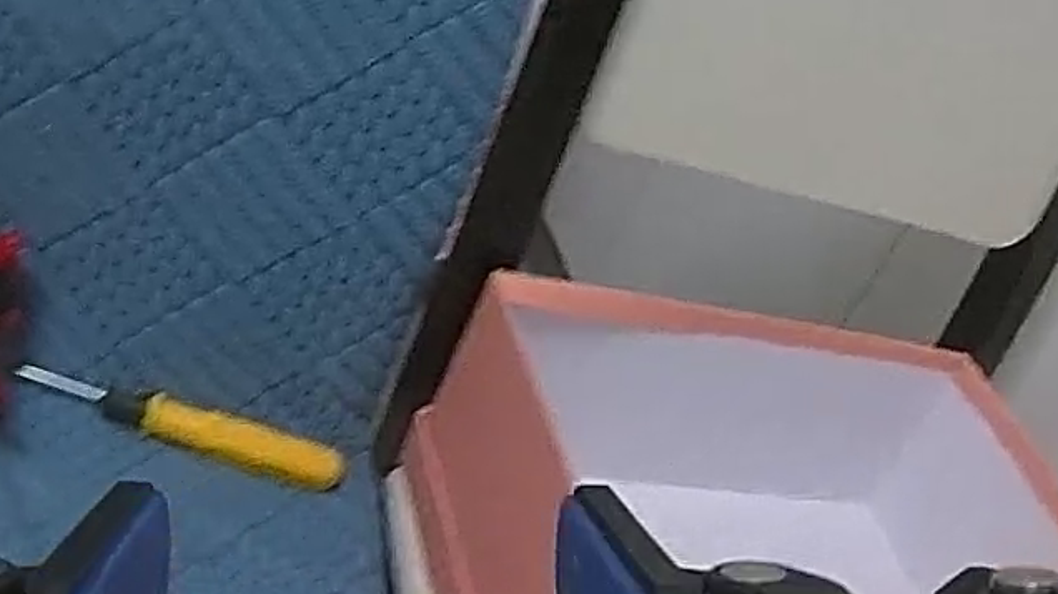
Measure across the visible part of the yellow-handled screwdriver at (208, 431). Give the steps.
True size: about 16.3 cm
Endpoints: (17, 368), (341, 475)
Size in the image = sqrt((341 - 17)^2 + (475 - 368)^2) = 341 px
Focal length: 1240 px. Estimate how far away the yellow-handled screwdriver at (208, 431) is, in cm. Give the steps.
Depth = focal length * true size / size in the image = 1240 * 16.3 / 341 = 59.3 cm
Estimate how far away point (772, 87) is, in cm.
56.2
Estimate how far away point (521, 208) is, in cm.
56.6
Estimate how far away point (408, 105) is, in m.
0.532
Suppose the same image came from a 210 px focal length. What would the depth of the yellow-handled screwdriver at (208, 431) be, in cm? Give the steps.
Depth = focal length * true size / size in the image = 210 * 16.3 / 341 = 10.0 cm
